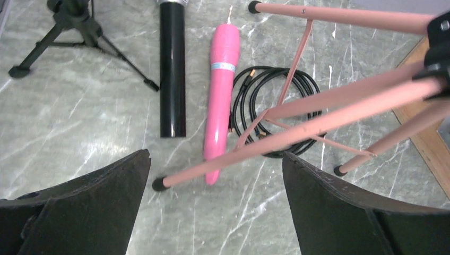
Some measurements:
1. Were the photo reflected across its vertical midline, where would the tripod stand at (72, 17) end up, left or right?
right
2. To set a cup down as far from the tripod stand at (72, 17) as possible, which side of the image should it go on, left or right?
right
